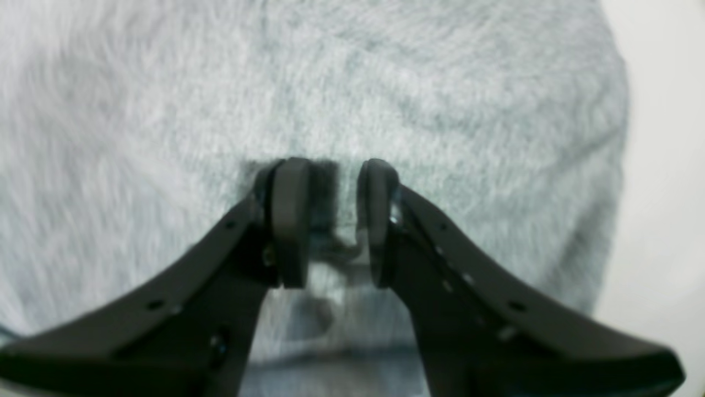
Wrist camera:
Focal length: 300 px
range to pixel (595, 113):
11.5 centimetres
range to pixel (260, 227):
8.7 centimetres
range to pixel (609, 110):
11.5 centimetres
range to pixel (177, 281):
6.2 centimetres
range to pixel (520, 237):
11.6 centimetres
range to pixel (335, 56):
10.7 centimetres
